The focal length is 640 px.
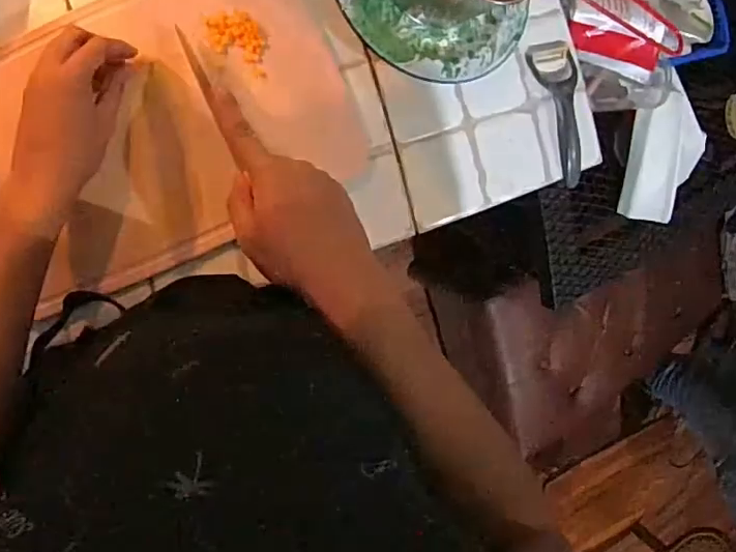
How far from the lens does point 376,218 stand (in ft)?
1.948

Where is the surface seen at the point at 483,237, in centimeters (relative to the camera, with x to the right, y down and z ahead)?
(22.6, -6.7, 122.4)

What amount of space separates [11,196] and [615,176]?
0.807 metres

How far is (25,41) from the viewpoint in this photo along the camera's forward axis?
17.82 inches

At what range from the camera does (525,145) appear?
2.088 ft

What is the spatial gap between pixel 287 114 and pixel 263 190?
0.114 m

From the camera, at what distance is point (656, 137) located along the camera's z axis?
85.0cm

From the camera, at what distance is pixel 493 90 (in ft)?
2.016

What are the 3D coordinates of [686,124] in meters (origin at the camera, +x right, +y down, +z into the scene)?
(0.510, -0.196, 0.874)

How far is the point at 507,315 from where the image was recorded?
123.3 centimetres

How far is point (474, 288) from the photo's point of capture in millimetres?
1281

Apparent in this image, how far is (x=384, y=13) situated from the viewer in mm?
565

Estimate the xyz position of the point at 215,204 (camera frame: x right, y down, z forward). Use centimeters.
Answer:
(-13.0, -6.2, 53.0)

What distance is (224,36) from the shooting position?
506mm
